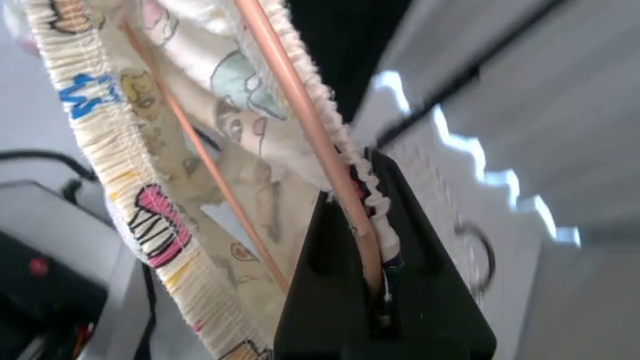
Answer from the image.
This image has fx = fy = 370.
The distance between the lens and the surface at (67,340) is 27.5 inches.
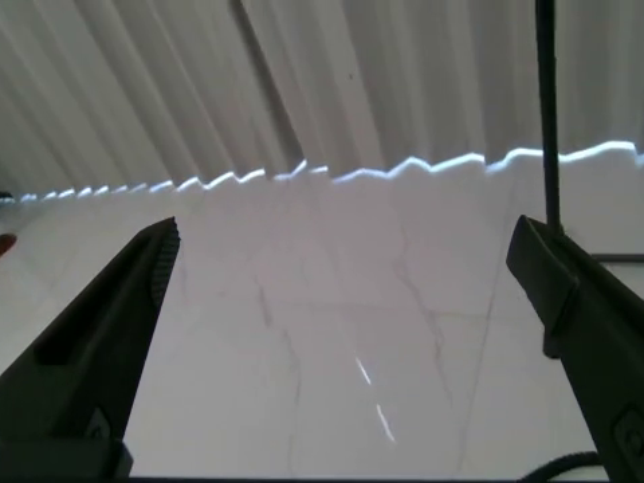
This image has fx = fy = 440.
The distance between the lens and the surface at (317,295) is 47.6 inches.
